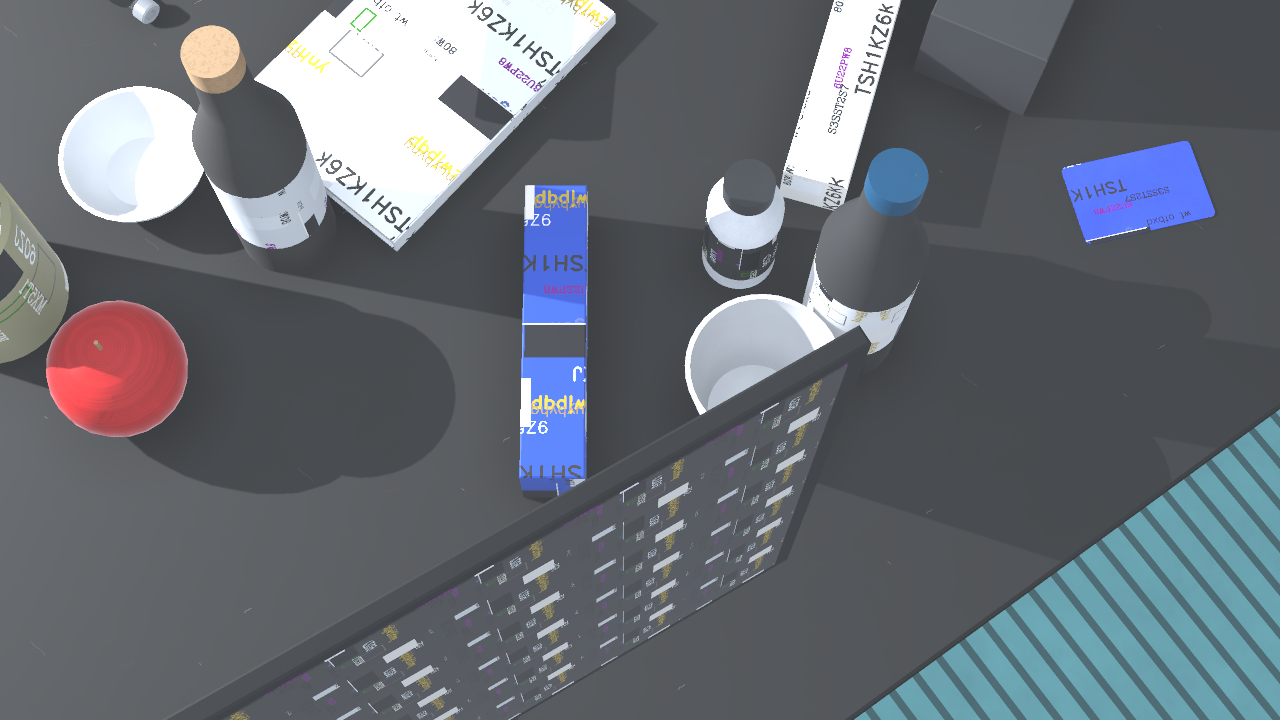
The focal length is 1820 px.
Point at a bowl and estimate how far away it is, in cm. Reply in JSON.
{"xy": [130, 155], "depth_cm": 115.5}
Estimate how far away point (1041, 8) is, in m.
1.115
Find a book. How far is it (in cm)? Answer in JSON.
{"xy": [423, 93], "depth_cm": 115.9}
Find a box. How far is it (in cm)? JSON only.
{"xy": [554, 340], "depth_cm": 107.3}
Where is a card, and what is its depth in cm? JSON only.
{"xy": [1137, 192], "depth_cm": 115.7}
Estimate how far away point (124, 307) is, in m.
1.060
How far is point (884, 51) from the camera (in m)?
1.145
